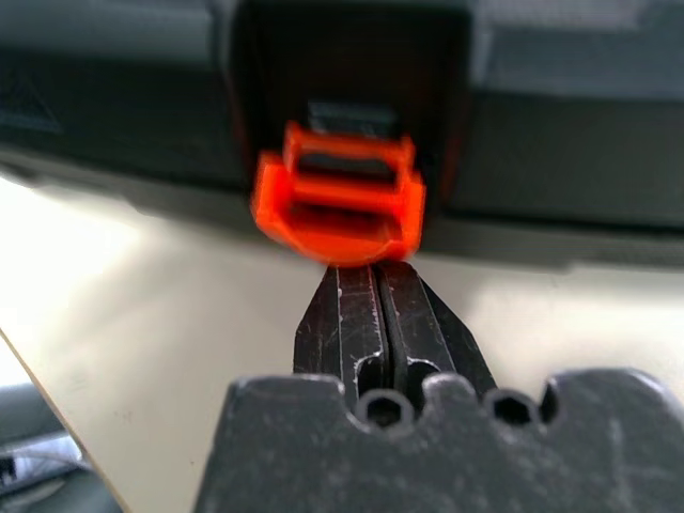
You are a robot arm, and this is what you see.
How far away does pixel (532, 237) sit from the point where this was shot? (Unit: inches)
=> Approximately 3 inches.
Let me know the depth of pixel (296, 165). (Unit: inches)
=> The depth is 3 inches.
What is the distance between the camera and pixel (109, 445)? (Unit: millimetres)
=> The depth is 99 millimetres.
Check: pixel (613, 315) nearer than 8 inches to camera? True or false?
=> True.
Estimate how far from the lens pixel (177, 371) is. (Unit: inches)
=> Roughly 4 inches.
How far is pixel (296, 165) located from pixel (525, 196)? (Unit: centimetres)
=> It comes to 4 centimetres.
